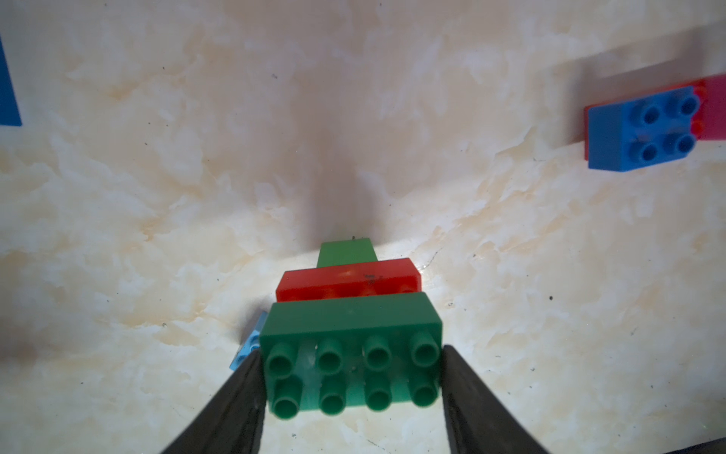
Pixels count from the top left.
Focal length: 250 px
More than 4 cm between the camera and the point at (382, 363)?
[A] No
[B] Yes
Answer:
[B] Yes
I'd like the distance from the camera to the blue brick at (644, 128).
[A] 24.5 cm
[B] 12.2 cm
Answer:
[B] 12.2 cm
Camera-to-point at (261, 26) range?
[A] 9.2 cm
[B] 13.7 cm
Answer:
[B] 13.7 cm
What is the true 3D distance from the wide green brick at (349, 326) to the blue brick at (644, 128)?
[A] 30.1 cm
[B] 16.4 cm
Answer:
[B] 16.4 cm
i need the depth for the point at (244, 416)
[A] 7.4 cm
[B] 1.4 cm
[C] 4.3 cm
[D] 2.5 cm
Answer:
[A] 7.4 cm
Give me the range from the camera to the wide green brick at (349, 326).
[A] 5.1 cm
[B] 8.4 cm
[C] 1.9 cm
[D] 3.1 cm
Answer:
[B] 8.4 cm
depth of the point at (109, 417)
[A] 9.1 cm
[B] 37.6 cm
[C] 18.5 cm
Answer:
[C] 18.5 cm
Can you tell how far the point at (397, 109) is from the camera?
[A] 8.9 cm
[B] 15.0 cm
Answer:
[B] 15.0 cm
